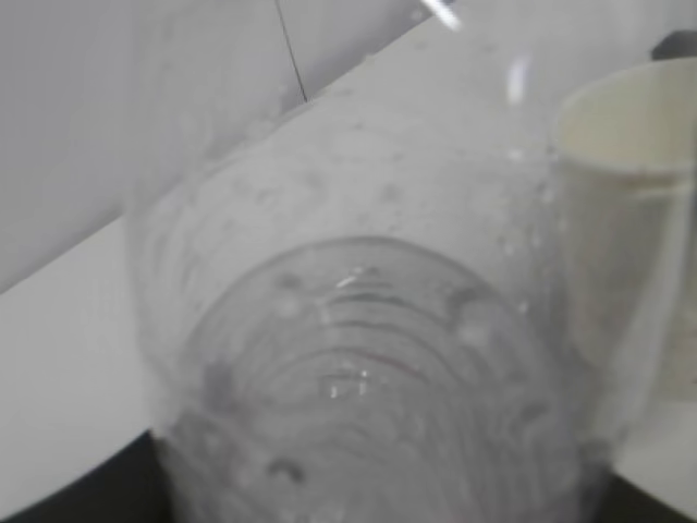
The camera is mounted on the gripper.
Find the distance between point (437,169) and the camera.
Roughly 37.8 cm

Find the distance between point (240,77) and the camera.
Roughly 46.8 cm

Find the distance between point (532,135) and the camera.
Roughly 38.6 cm

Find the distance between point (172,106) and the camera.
Roughly 43.0 cm

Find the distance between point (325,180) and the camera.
Roughly 40.0 cm

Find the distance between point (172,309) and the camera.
Roughly 32.1 cm

